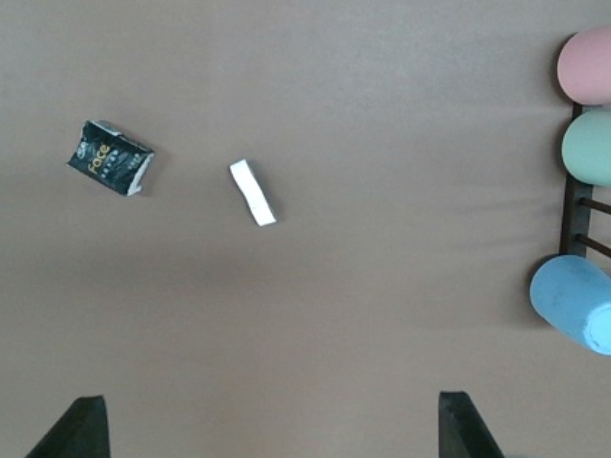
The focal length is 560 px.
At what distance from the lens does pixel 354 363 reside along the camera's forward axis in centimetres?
65.0

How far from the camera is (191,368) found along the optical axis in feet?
2.148

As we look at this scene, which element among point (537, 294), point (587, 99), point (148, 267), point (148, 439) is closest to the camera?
point (587, 99)

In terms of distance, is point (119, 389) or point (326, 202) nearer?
point (326, 202)

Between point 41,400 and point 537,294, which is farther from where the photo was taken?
point 41,400

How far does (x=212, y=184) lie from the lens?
60.5 cm

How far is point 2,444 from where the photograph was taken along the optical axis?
681 mm

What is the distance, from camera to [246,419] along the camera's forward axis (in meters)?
0.669

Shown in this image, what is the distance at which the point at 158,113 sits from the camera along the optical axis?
58.8 centimetres

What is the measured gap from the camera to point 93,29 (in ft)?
1.866

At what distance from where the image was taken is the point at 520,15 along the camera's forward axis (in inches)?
22.00

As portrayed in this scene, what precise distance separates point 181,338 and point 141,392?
84 millimetres

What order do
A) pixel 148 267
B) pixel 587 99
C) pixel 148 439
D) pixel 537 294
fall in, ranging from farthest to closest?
pixel 148 439 > pixel 148 267 > pixel 537 294 > pixel 587 99

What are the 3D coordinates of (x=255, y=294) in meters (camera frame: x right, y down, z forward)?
(-0.056, 0.073, 0.633)

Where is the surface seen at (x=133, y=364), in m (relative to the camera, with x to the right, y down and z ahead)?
(-0.197, 0.155, 0.654)

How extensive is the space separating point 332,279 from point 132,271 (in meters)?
0.223

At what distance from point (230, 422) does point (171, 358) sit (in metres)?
0.104

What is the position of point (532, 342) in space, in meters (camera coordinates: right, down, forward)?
(0.258, 0.129, 0.641)

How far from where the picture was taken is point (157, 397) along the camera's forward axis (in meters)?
0.664

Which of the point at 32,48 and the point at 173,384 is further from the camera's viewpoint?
the point at 173,384

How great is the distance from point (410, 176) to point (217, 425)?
36.6 centimetres

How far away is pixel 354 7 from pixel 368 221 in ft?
0.733

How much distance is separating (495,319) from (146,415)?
0.419 metres
